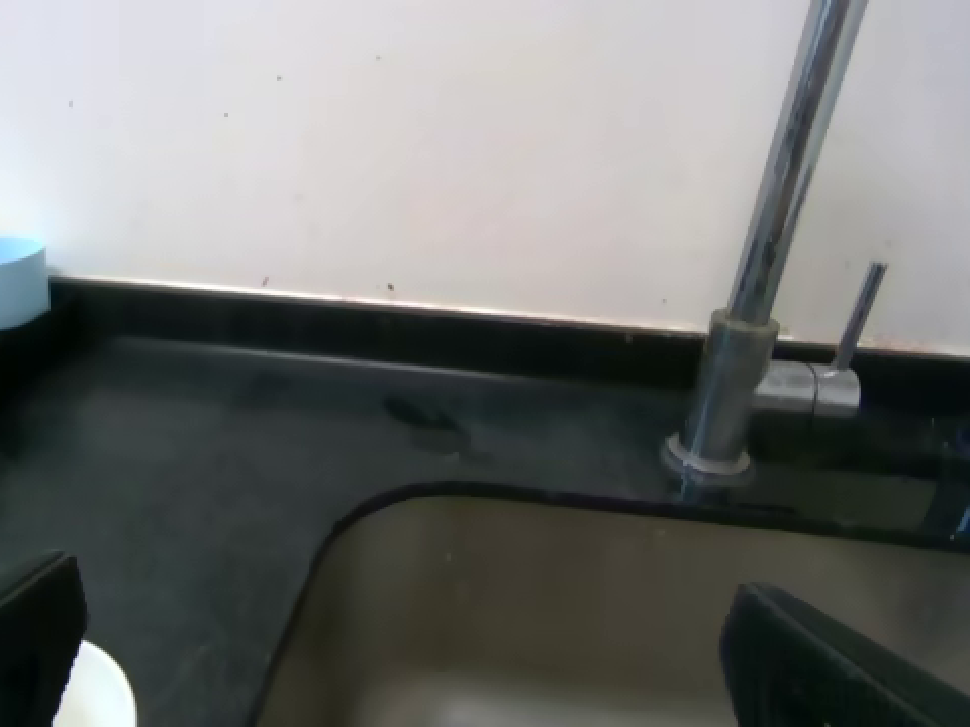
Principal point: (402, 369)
vector from the fingertips to the faucet, camera axes (x right, y down, z forward), in centimetres?
=> (19.8, -2.7, 27.8)
